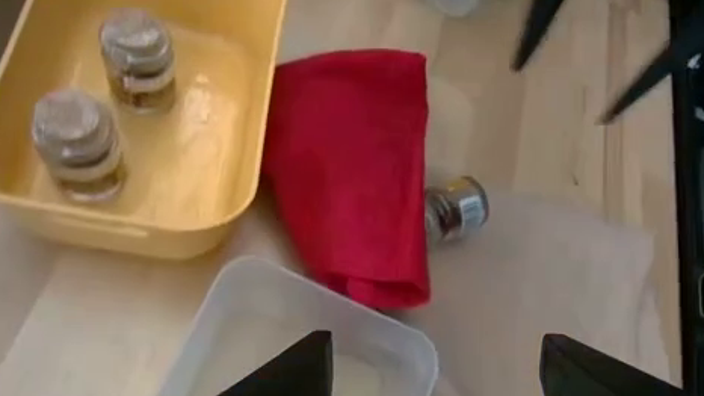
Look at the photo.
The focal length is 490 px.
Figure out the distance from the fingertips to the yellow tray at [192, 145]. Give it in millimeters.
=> approximately 281 millimeters
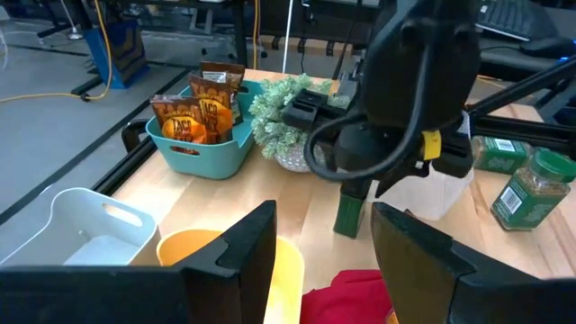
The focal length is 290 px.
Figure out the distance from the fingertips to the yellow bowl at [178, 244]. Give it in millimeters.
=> approximately 230 millimeters
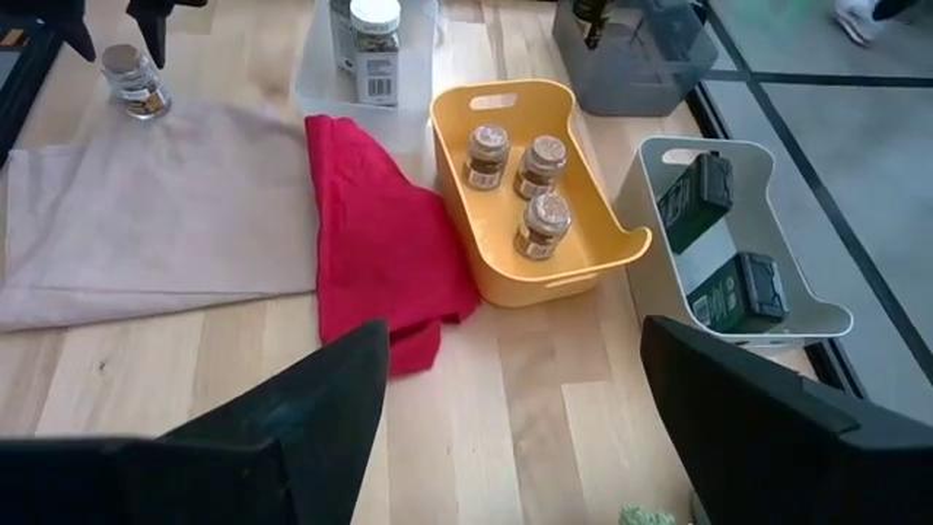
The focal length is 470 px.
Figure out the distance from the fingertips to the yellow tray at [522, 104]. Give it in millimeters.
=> approximately 382 millimeters
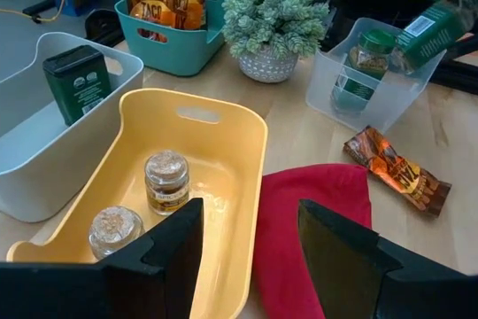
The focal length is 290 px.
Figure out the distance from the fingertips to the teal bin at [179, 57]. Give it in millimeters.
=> approximately 353 millimeters
